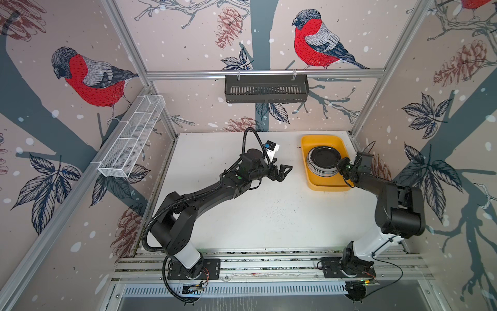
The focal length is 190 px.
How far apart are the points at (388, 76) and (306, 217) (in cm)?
80.5
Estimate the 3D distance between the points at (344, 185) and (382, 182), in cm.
33.2
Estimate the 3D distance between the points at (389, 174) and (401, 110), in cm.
31.2
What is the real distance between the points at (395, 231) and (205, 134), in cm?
106.5
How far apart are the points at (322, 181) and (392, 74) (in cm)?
62.8
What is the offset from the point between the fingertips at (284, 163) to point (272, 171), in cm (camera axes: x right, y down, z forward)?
-5.7, 2.2, -8.6
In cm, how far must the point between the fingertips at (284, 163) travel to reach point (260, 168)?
14.6
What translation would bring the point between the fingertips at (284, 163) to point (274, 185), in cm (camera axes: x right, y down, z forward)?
-2.1, 12.4, 17.6
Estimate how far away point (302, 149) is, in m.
1.054
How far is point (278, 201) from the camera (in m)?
0.929
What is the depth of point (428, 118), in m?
0.710
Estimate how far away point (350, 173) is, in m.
0.766
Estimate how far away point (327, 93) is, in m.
1.061
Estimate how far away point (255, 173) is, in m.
0.692
